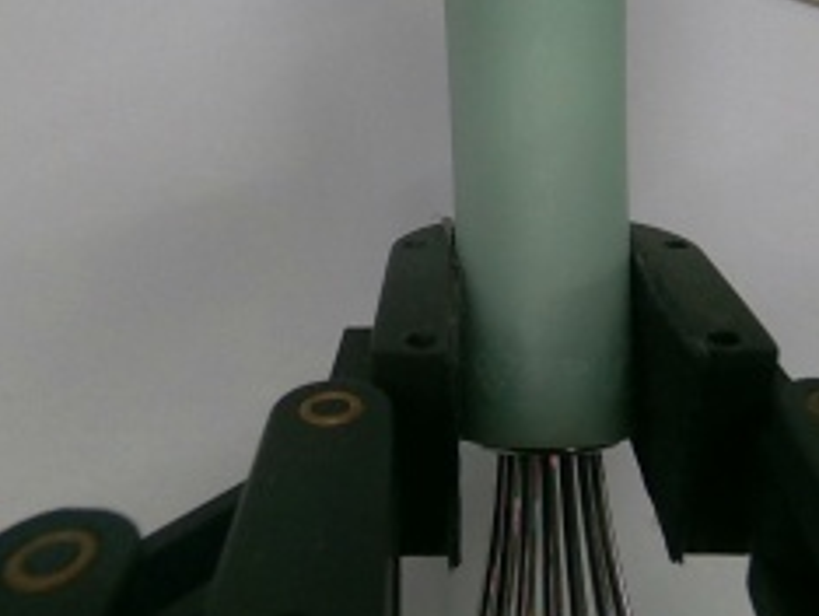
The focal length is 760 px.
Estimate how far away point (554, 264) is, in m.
0.09
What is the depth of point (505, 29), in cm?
8.2
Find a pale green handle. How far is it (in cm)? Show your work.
Location: (554, 208)
Edges: (452, 137), (623, 135)
Size in the image = sqrt((623 - 452)^2 + (137 - 135)^2) = 171 px
Physical size ≈ 2.0 cm
Depth = focal length * physical size / size in the image = 760 * 2.0 / 171 = 8.9 cm
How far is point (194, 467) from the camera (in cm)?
12.7
